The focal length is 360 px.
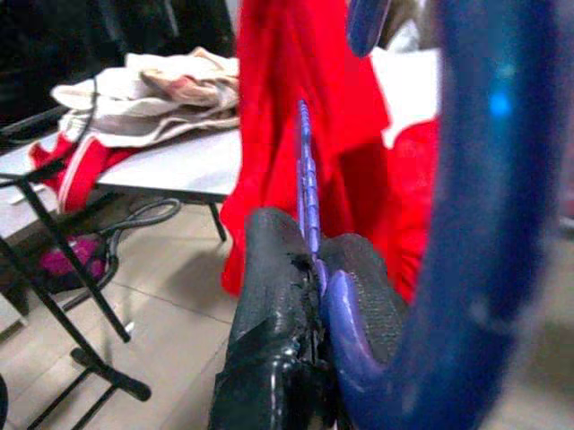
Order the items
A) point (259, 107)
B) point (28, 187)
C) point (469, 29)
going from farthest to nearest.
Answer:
point (28, 187) → point (259, 107) → point (469, 29)

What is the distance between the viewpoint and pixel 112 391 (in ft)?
3.377

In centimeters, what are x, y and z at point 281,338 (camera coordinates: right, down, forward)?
(-0.1, 2.0, 5.6)

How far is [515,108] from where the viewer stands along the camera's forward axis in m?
0.043

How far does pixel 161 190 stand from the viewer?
1.738 ft

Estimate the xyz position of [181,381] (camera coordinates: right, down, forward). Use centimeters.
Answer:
(-29.6, 47.3, 99.5)

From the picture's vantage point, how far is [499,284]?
0.150 ft

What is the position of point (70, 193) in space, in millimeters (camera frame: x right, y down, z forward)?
(-355, -30, 583)

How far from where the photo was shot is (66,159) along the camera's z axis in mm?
602

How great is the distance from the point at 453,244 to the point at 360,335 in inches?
0.81

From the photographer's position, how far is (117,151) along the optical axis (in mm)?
662

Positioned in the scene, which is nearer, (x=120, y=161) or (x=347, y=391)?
(x=347, y=391)

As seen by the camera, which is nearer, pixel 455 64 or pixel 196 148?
pixel 455 64

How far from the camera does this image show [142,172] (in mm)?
599

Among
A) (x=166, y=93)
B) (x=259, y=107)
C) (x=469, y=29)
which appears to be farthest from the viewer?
(x=166, y=93)

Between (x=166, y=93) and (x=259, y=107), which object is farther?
(x=166, y=93)

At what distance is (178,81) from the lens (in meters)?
0.609

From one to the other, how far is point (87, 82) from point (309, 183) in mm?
670

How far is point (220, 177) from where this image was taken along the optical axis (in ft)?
1.624

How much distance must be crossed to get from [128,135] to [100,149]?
0.185 feet

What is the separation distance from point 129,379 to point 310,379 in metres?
1.179

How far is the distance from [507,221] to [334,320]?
1.19 inches

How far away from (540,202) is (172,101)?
2.182 feet
